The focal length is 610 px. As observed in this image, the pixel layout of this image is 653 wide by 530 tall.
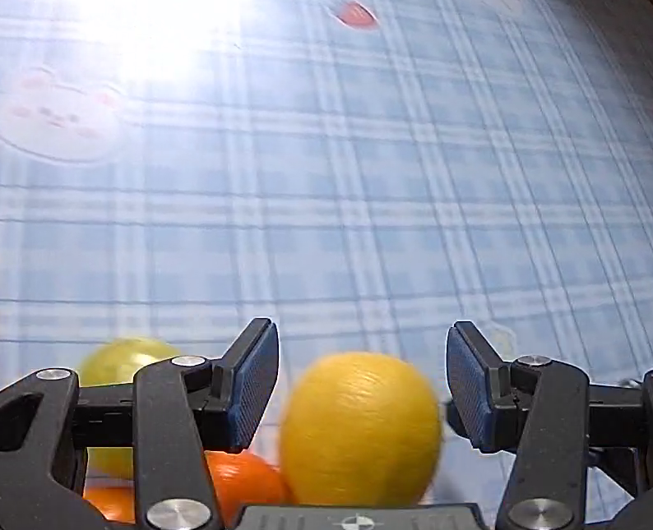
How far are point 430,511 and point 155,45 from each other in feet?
0.906

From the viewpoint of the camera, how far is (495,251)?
30.0cm

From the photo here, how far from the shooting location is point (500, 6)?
41.0 centimetres

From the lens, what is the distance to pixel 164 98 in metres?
0.273

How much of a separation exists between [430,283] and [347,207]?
52 mm

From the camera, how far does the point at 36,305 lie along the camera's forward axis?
21.3 cm

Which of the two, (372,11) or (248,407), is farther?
(372,11)

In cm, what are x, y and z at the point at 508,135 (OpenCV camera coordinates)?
(10.7, -7.5, 34.4)

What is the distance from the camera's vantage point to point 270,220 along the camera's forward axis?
0.869 feet

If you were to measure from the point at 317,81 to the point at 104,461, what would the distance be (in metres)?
0.218

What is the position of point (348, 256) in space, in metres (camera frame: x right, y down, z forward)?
(0.009, -0.004, 0.270)

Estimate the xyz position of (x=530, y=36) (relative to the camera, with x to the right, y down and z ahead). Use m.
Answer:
(0.148, -0.163, 0.404)

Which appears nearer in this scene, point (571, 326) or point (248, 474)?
point (248, 474)

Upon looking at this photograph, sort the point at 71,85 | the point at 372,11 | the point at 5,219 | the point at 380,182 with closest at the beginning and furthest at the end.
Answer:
the point at 5,219
the point at 71,85
the point at 380,182
the point at 372,11

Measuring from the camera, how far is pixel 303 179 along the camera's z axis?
28.0 cm

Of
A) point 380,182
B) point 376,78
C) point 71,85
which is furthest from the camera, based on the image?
point 376,78

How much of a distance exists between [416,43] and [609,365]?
21.8 cm

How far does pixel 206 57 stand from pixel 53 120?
0.283 ft

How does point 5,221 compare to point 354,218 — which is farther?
point 354,218

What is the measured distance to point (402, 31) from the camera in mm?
355

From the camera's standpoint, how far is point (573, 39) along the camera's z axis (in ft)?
1.395

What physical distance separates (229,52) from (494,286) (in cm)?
17.8

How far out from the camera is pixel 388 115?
317mm
